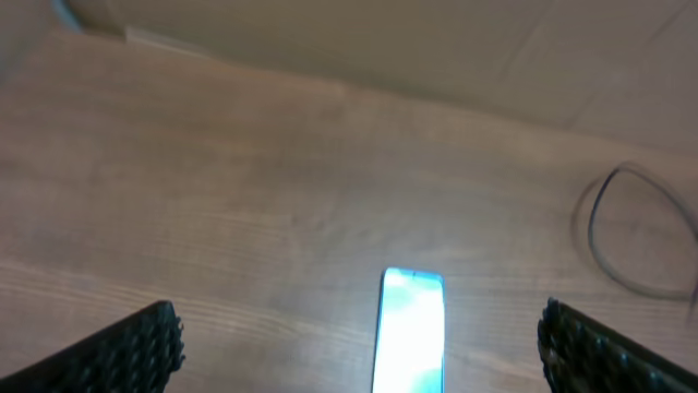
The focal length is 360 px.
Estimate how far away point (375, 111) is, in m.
0.563
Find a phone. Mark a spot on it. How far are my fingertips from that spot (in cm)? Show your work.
Where the fingertips would meet: pixel (346, 322), depth ≈ 9.5 cm
Phone: pixel (408, 367), depth ≈ 38.5 cm
Forward = object depth - fingertip depth = 38.5 - 9.5 = 29.0 cm
Right of the fingertips ≈ 6.5 cm
Down from the fingertips ≈ 15.2 cm
Total distance = sqrt(forward^2 + right^2 + down^2) = sqrt(29.0^2 + 6.5^2 + 15.2^2) = 33.4 cm
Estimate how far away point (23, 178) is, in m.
0.454
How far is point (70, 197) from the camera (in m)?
0.449
